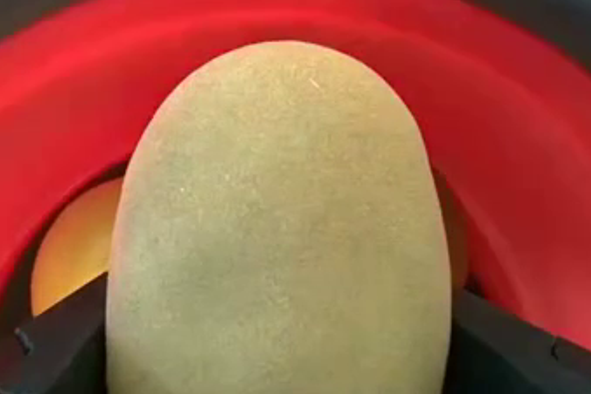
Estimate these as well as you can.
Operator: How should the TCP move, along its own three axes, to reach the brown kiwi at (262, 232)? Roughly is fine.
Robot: Shift 0.00 meters to the left, 0.03 meters up and 0.03 meters back.
